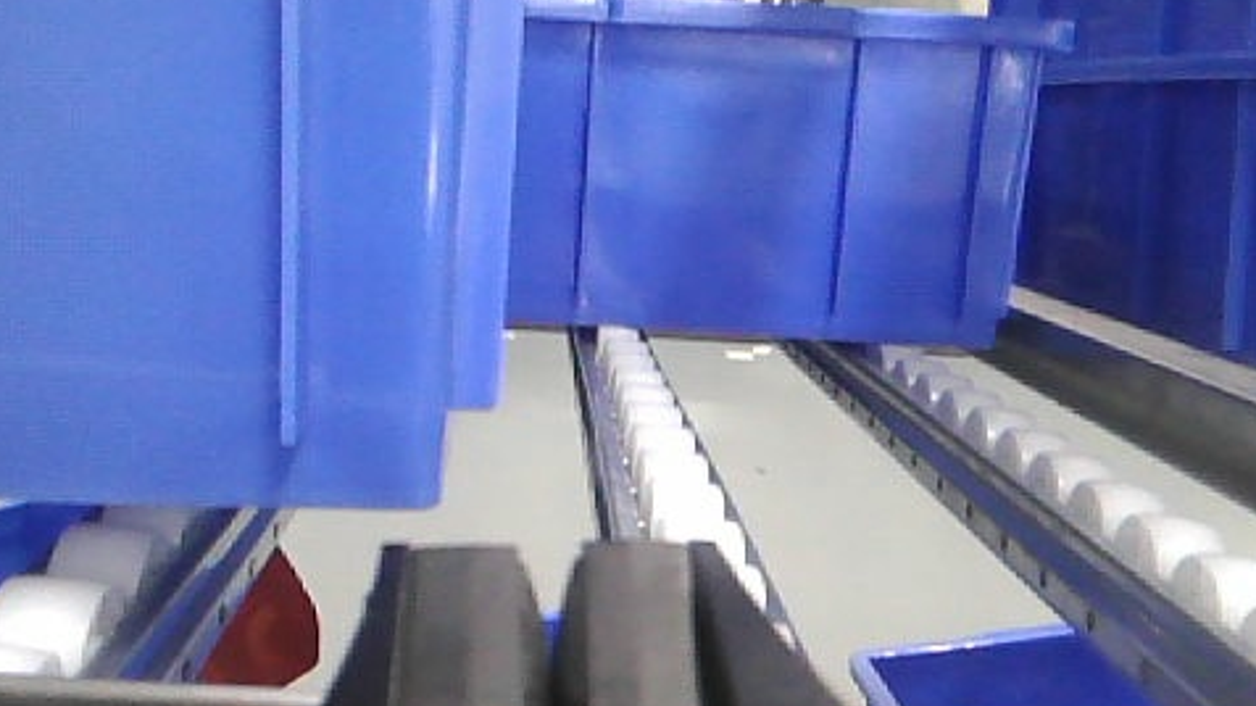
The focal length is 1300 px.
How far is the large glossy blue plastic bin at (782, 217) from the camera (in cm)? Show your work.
Actual span ≈ 16.7 cm
Edges: (775, 335), (797, 9)
Span in pixels = √((797 − 775)² + (335 − 9)²) = 327 px
Depth = focal length × actual span ÷ span in pixels = 1300 × 16.7 ÷ 327 = 66.4 cm
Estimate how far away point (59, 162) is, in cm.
25.4
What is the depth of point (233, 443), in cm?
27.5
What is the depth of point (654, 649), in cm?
9.1
